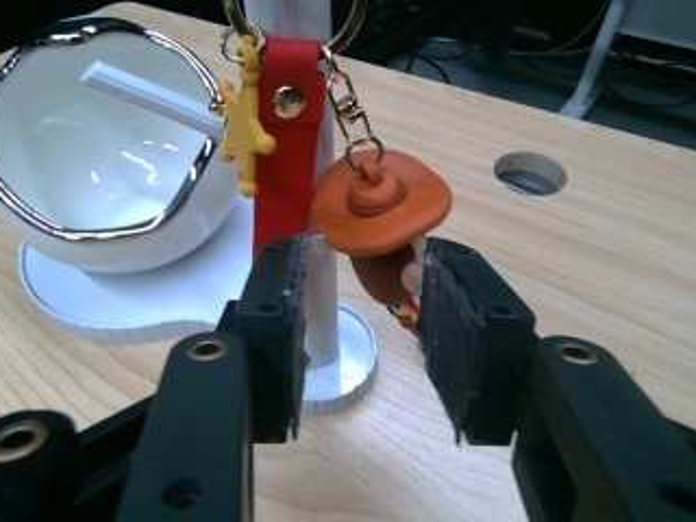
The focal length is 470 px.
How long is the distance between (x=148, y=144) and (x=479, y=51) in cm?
173.0

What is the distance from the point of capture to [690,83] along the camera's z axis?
1594mm

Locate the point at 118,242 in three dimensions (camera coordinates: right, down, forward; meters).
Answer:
(-0.109, -0.009, 0.218)

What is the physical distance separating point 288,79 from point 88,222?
229mm

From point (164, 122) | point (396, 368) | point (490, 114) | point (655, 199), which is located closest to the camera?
point (396, 368)

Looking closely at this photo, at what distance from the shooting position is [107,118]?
27.5 cm

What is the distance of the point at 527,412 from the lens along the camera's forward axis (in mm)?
74

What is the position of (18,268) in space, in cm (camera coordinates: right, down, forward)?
(-19.8, 0.5, 27.3)

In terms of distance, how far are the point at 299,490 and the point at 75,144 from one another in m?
0.227

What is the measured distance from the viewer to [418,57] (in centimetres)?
172.8

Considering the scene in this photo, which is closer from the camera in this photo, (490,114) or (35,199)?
(35,199)

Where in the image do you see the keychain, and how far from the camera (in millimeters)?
[379,209], 101 millimeters

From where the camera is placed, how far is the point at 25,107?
24.1 centimetres

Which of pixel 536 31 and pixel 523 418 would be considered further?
pixel 536 31

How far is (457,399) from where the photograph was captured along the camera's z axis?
8.2cm

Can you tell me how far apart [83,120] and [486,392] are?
279 millimetres

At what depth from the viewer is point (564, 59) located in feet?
5.503

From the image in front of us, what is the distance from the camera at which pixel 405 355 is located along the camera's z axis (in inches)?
9.76
